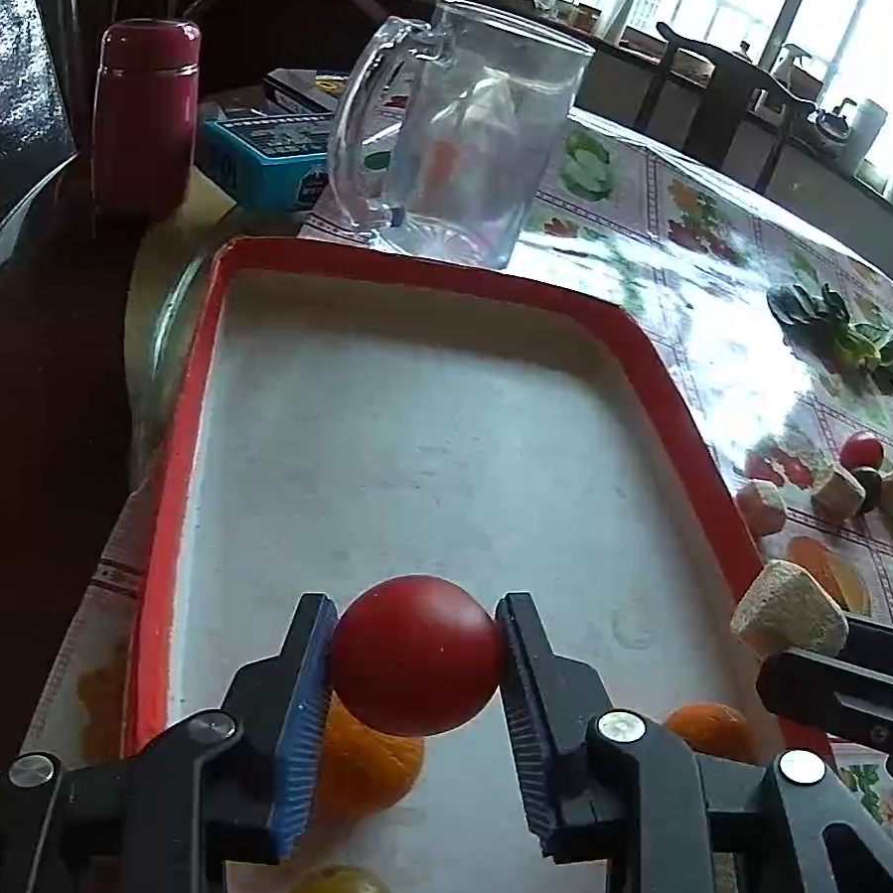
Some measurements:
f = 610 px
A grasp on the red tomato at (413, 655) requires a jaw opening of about 3.1 cm.
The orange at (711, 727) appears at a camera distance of 14.9 cm.
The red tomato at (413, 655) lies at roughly 10.2 cm from the camera.
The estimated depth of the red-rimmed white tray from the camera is 24.0 cm.
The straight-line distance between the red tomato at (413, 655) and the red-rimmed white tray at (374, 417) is 14.7 cm.
